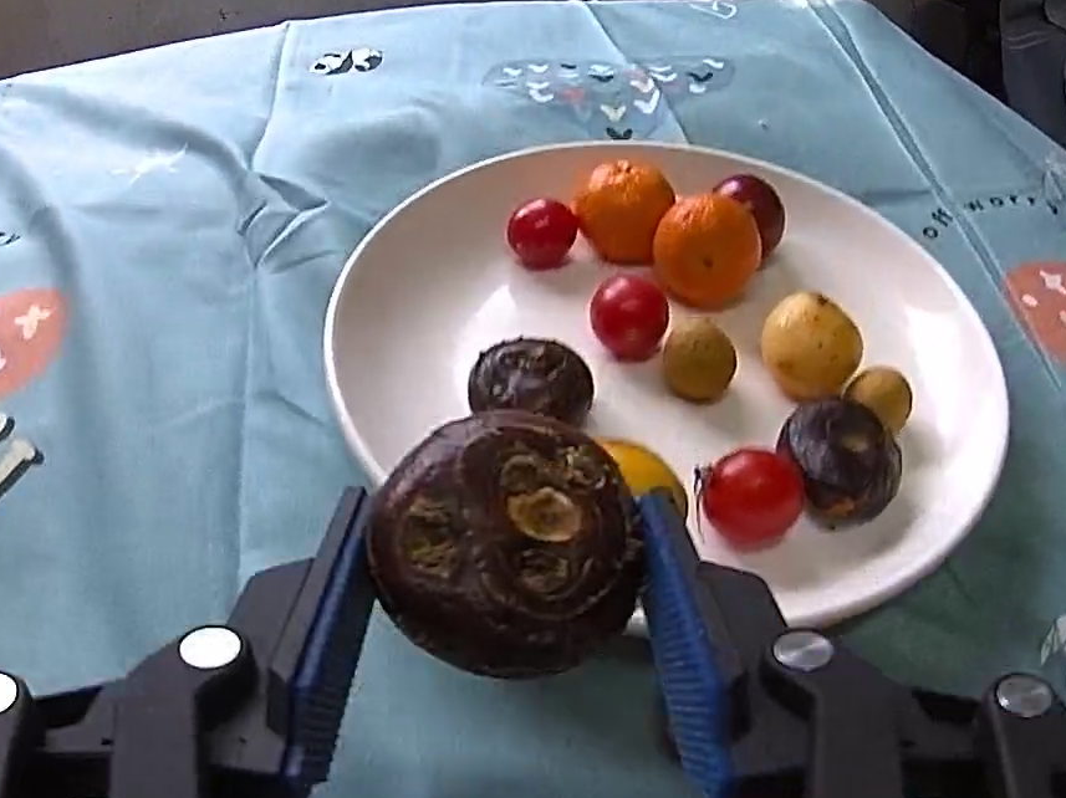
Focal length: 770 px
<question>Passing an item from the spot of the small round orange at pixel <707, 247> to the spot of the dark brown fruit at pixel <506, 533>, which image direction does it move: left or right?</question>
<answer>Left</answer>
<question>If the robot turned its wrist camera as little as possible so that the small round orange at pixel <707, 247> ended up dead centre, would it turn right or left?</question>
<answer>Right</answer>
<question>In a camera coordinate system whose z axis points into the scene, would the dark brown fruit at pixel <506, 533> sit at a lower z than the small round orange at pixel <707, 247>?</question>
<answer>Yes</answer>
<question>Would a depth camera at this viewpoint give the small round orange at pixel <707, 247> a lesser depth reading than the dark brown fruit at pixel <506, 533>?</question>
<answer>No</answer>
